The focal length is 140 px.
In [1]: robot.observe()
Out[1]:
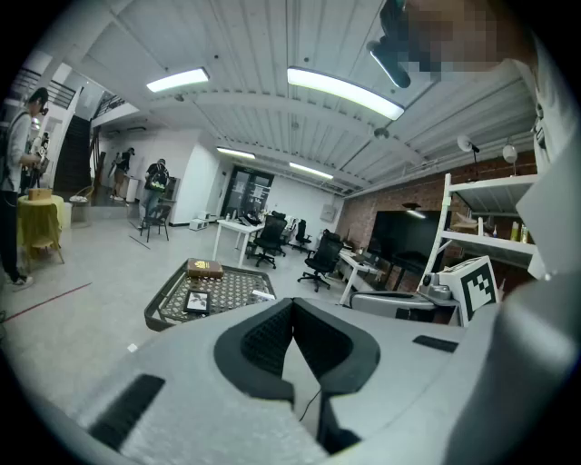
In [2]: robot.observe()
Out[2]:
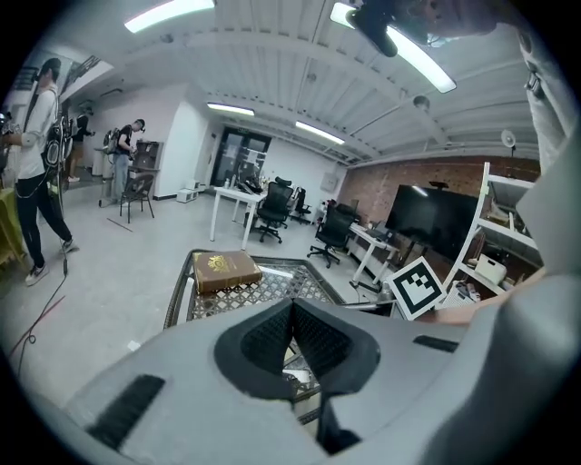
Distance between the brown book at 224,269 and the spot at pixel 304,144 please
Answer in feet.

Looks like 15.4 ft.

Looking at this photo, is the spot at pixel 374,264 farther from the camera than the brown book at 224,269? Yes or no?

Yes.

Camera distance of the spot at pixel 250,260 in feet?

Around 1.7 ft.

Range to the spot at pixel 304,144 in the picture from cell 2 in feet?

13.2 ft.

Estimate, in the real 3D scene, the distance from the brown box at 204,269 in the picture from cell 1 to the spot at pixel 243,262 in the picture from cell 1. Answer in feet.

Estimated: 6.5 ft.

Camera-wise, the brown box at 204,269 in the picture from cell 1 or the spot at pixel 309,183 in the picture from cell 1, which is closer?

The closer one is the brown box at 204,269 in the picture from cell 1.

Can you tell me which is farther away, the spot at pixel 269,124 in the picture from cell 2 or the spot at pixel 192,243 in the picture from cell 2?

The spot at pixel 269,124 in the picture from cell 2, I'd say.

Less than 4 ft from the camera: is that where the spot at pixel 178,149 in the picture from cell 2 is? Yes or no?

No.

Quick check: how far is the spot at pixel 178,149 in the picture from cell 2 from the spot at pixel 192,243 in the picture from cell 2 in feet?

It comes to 8.6 ft.

